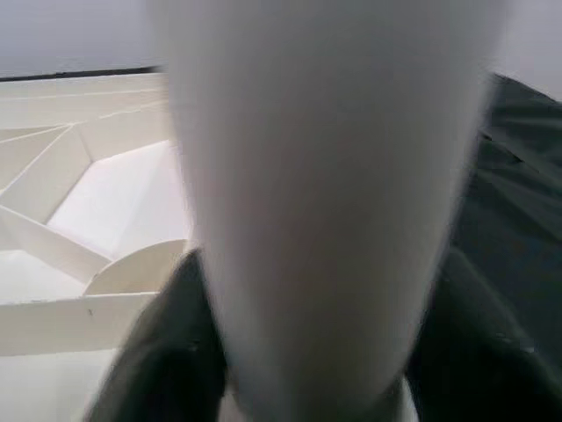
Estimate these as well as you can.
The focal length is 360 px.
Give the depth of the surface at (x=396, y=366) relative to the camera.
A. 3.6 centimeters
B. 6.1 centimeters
B.
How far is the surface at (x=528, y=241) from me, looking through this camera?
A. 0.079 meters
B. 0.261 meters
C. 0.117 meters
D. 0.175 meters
B.
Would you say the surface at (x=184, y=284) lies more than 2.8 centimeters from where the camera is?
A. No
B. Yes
B.
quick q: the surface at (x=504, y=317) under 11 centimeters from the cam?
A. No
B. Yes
B.
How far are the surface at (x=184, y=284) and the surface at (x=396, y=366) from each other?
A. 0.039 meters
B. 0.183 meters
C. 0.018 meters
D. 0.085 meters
A.
